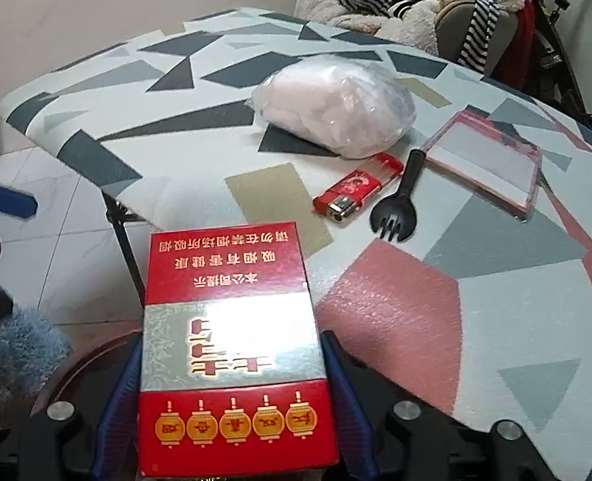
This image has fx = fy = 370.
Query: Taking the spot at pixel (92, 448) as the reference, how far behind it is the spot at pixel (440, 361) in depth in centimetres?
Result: approximately 9.9 centimetres
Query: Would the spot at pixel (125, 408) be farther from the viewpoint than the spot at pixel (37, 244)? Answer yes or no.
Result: no
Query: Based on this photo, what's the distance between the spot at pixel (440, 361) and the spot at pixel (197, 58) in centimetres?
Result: approximately 45.8 centimetres
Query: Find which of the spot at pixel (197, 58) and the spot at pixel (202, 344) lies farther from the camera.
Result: the spot at pixel (197, 58)
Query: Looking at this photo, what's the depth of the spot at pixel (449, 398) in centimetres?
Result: approximately 14.8 centimetres
